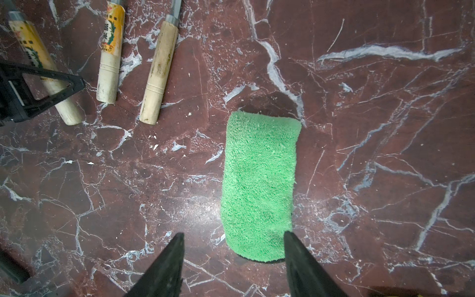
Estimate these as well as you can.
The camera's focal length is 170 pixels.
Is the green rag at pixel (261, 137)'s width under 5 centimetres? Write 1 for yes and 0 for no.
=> 0
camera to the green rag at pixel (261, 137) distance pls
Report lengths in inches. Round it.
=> 7 inches.
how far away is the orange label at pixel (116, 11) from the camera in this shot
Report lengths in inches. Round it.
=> 9 inches.
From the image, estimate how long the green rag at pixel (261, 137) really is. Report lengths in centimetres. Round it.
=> 16 centimetres.
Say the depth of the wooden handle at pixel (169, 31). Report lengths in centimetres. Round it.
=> 22 centimetres.
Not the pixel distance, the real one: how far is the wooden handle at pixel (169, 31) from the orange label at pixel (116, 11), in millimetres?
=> 88 millimetres.
